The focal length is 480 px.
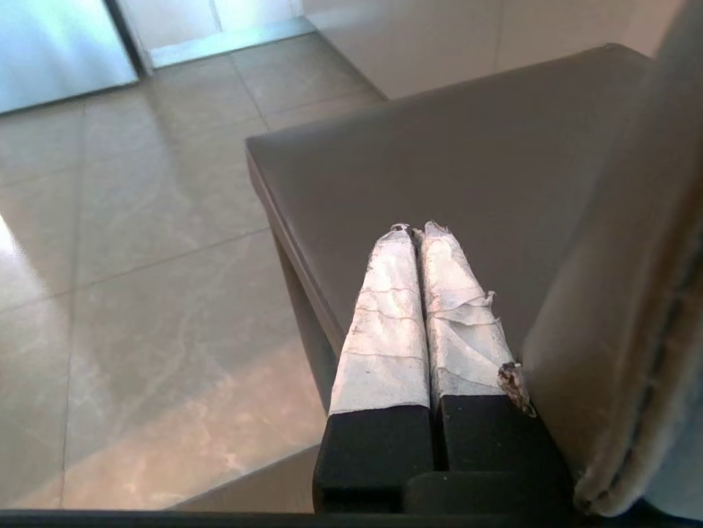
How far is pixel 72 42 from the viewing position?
182.6 cm

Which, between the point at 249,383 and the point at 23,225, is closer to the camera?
the point at 249,383

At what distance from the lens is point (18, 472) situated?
0.855 meters

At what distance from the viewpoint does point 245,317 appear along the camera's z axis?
3.528 feet

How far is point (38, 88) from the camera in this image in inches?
73.51

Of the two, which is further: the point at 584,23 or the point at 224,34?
the point at 224,34

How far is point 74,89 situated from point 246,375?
1592 millimetres

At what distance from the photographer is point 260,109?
1776 mm

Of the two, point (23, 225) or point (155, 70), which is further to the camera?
point (155, 70)

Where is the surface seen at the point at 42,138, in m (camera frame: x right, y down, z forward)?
(-1.123, -0.453, 1.768)

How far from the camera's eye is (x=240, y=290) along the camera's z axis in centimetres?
113.7

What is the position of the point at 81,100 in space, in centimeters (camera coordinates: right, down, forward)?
(-110.1, -66.8, 198.3)

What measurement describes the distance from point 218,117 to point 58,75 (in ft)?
2.191

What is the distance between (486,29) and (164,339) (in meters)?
0.868

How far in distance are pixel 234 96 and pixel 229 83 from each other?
0.395 ft

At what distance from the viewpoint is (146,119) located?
181.3cm

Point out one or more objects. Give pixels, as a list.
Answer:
- seat (460,147)
- backrest (673,256)

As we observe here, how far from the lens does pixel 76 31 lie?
5.937 ft
